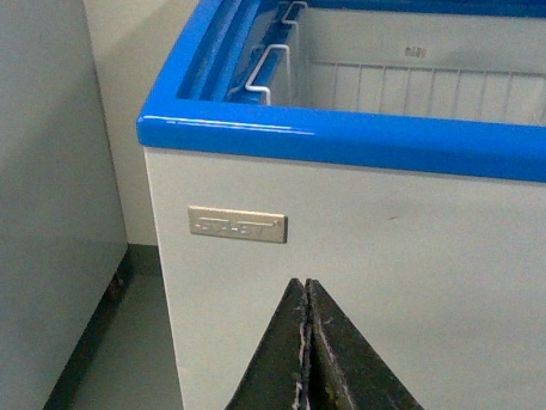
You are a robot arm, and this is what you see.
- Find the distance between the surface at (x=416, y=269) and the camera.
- From where the picture was taken, the surface at (x=416, y=269) is about 0.338 m away.
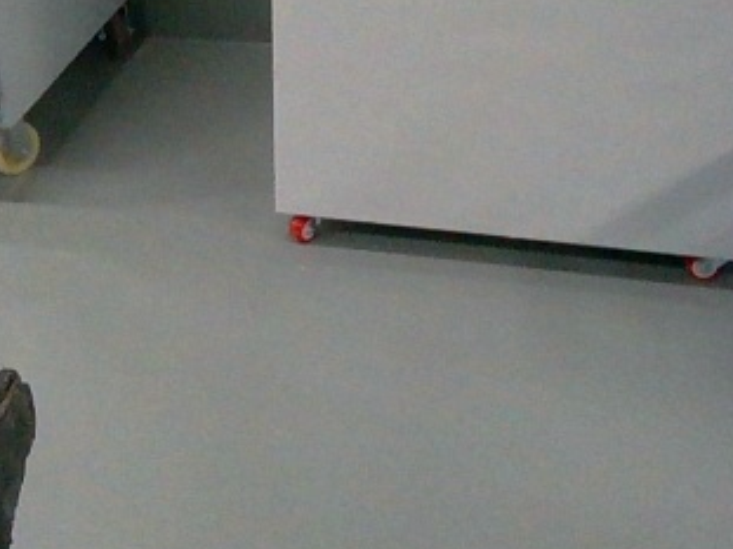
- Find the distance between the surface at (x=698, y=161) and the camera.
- From where the picture was taken, the surface at (x=698, y=161) is about 0.869 m away.
